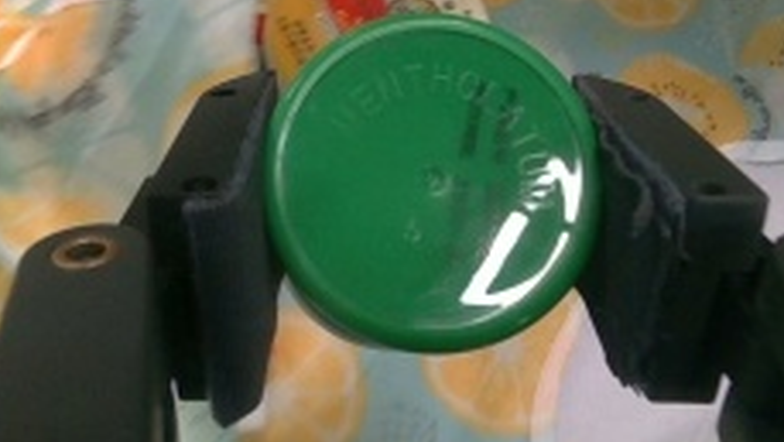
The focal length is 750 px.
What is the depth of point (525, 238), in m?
0.08
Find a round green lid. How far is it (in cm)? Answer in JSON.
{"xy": [429, 142], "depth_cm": 7.8}
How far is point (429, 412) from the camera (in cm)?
21.6
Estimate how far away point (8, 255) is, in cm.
20.8
